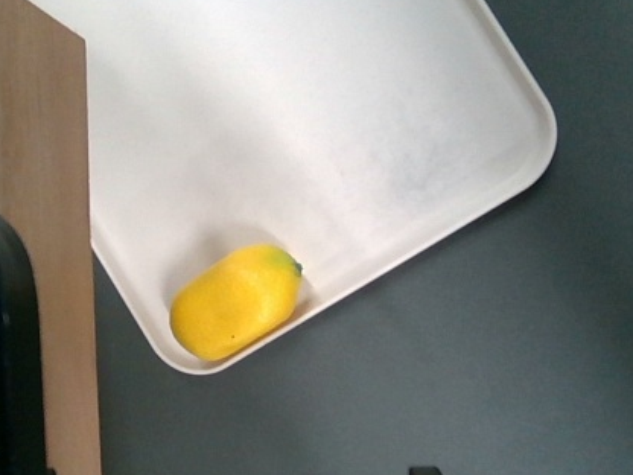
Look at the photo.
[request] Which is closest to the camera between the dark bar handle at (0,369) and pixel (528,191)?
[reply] The dark bar handle at (0,369)
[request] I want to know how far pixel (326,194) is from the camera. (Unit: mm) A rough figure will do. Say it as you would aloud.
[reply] Three hundred fifty-two millimetres
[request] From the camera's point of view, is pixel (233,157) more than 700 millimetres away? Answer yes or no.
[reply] No
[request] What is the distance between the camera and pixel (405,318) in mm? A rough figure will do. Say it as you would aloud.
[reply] Three hundred fifty-one millimetres
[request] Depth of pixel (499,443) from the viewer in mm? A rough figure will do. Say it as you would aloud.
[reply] Three hundred forty-seven millimetres
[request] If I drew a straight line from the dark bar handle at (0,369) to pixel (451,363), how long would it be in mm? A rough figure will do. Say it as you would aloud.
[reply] Two hundred ninety-two millimetres
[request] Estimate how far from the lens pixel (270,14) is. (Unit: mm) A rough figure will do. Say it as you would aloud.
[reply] Three hundred fifty-three millimetres
